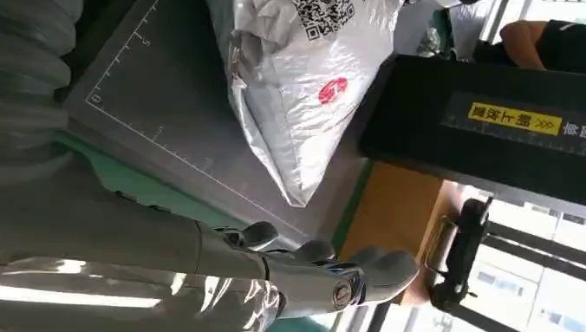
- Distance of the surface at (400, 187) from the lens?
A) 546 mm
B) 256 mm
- A
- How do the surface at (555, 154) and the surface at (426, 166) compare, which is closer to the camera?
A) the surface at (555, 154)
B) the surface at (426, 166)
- A
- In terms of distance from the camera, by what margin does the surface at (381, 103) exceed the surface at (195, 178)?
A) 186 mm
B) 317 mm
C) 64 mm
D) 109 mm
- A
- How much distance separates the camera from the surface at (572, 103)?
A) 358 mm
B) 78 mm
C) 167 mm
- A
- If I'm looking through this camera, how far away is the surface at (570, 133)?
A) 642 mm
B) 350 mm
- B
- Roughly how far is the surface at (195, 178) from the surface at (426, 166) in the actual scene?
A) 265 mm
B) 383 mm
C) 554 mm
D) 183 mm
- A
